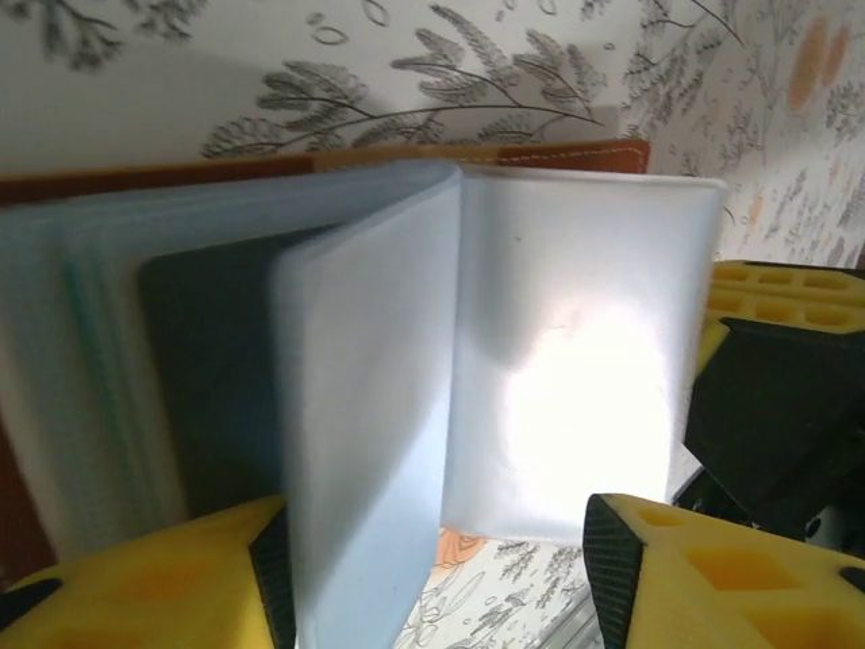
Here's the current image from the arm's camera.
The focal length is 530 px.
From the fingertips, the nearer of the dark card at (204, 357) and the brown cover at (568, 154) is the dark card.
